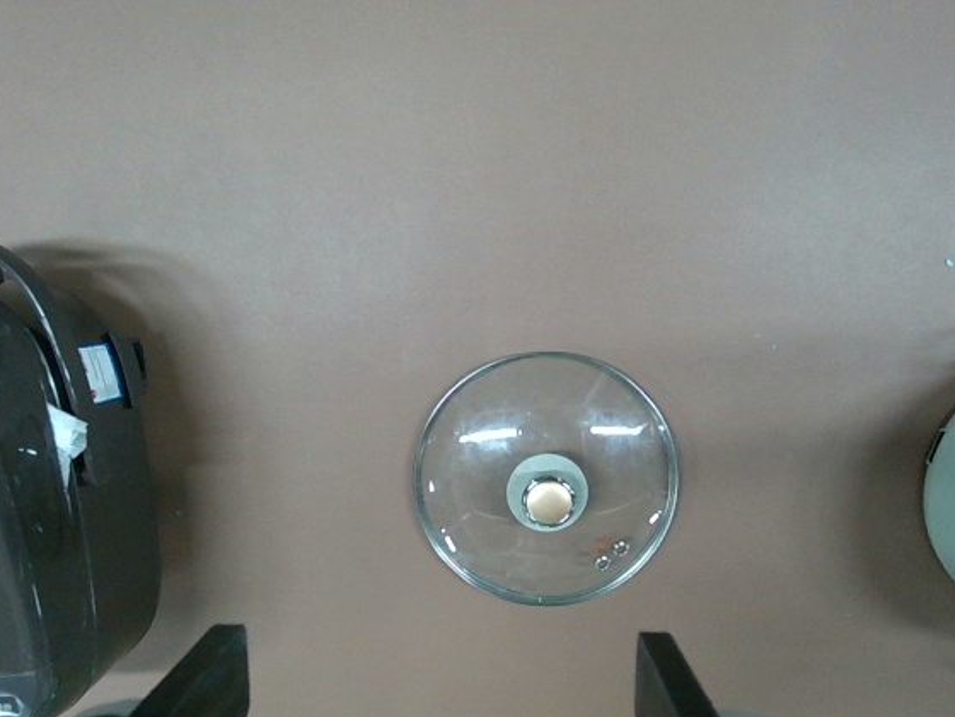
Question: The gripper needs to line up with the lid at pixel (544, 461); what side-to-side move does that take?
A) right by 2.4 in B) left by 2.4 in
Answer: A

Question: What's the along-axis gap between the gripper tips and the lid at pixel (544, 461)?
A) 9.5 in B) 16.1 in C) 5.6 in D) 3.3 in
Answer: B

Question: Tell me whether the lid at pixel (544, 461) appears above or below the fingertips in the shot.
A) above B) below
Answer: A

